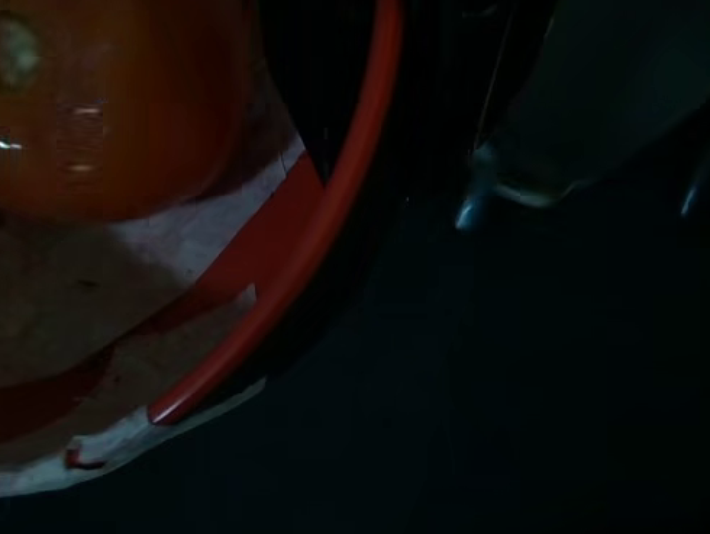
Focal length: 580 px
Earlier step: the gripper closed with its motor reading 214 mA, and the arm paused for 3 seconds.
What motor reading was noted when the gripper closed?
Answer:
214 mA
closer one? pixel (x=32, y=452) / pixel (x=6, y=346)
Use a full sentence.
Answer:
In the comparison between pixel (x=32, y=452) and pixel (x=6, y=346), the closer to the camera is pixel (x=32, y=452).
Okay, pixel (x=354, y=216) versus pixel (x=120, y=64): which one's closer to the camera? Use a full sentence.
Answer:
Depth-wise, of pixel (x=354, y=216) and pixel (x=120, y=64), the nearer is pixel (x=354, y=216).
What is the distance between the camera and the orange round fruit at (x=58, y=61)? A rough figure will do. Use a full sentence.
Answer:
The orange round fruit at (x=58, y=61) sits 9 cm from the camera.
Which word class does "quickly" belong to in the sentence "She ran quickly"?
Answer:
adverb
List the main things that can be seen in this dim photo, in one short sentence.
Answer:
There is a round orange fruit-like item, a pale and red surface beneath it, a curved red rim, and a dark object at the top right.
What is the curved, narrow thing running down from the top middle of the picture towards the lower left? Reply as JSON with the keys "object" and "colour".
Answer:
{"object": "curved rim or strip", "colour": "red"}
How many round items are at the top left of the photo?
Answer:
just one
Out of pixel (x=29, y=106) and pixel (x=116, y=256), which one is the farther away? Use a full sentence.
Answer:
Of the two, pixel (x=29, y=106) and pixel (x=116, y=256), the farther is pixel (x=116, y=256).
